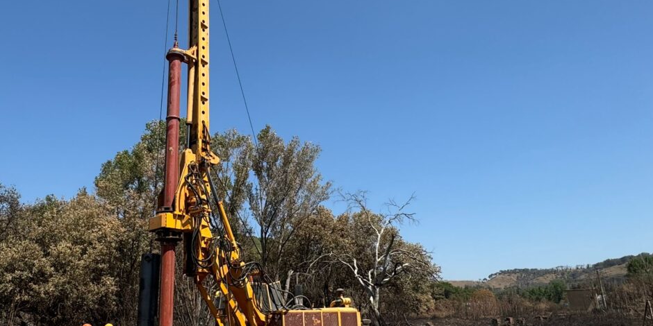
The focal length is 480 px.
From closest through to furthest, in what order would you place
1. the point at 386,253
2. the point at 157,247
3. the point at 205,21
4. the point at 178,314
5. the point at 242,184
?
the point at 205,21
the point at 178,314
the point at 386,253
the point at 157,247
the point at 242,184

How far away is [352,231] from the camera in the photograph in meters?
31.6

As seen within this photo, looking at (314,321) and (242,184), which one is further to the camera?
(242,184)

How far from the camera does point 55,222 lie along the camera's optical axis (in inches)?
957

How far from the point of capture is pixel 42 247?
23.8 m

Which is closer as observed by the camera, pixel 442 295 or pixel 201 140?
pixel 201 140

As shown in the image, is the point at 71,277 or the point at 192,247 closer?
the point at 192,247

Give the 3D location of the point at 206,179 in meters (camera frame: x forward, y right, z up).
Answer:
(10.24, -2.58, -0.37)

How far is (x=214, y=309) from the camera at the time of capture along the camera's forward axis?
33.6 ft

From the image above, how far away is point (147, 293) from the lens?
4307 millimetres

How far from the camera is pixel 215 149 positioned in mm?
29273

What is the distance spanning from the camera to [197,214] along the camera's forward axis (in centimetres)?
934

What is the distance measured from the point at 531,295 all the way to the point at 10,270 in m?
59.1

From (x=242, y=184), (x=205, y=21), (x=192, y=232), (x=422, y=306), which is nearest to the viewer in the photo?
(x=192, y=232)

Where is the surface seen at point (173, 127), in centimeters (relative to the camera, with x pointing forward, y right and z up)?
(862, -278, 64)

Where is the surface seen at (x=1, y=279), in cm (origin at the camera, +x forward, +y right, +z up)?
(2179, -1494, -534)

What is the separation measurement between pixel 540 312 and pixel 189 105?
3775 centimetres

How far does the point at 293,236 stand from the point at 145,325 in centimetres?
2669

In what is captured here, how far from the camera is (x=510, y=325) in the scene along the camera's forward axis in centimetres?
2982

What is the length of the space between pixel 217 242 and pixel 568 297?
44927mm

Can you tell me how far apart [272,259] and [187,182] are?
20.9m

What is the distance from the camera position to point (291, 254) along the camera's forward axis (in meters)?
31.7

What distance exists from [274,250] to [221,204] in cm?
2000
